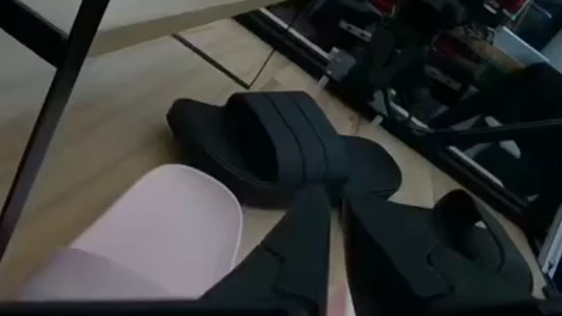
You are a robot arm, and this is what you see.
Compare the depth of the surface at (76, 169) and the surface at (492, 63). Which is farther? the surface at (492, 63)
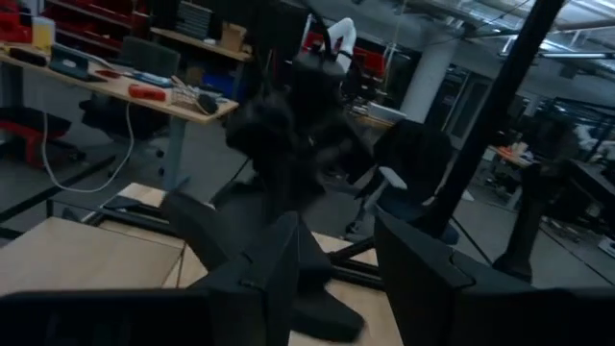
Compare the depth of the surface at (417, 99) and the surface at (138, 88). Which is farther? the surface at (417, 99)
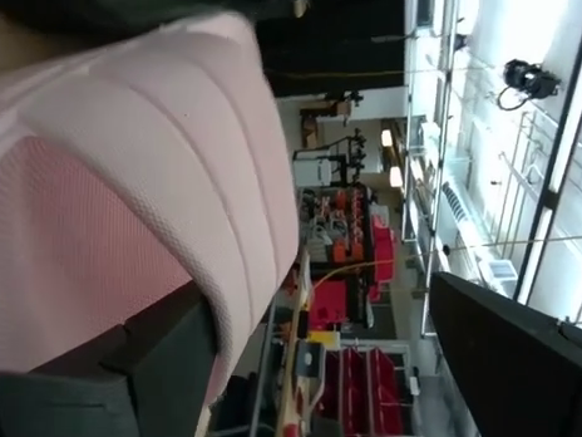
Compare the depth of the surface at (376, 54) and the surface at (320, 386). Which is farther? the surface at (376, 54)
